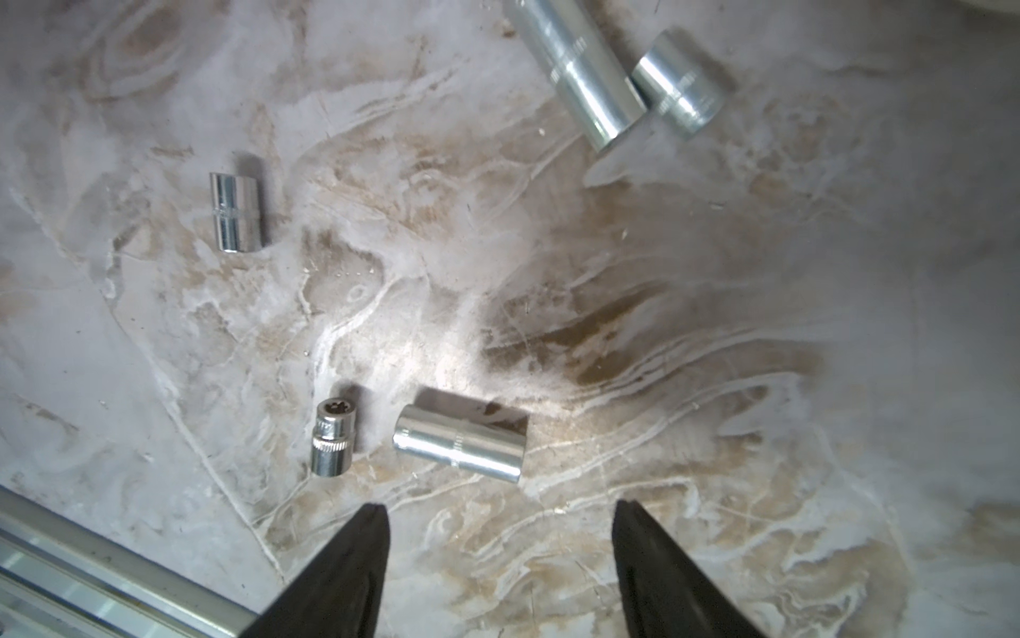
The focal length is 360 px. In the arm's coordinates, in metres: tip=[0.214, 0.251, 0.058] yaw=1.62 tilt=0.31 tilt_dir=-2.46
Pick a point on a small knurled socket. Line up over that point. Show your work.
Small knurled socket: pixel (330, 445)
Spot straight below the gripper: (522, 449)
Error right in the image ≈ -0.073 m
Error up in the image ≈ -0.005 m
Image right, in the arm's axes = (cos(yaw), sin(yaw)) = (cos(1.62), sin(1.62)) = (-0.049, 0.999)
Image up, in the arm's axes = (-sin(yaw), cos(yaw)) = (-0.999, -0.049)
Move = error right * image right + error up * image up = -0.073 * (-0.049, 0.999) + (-0.005) * (-0.999, -0.049) = (0.009, -0.073) m
Goal = tip + move = (0.214, 0.251) + (0.009, -0.073) = (0.223, 0.178) m
Distance to move = sqrt(0.009^2 + (-0.073)^2) = 0.074 m
Lined up before the move (within 0.02 m)? 0.074 >= 0.02, so no
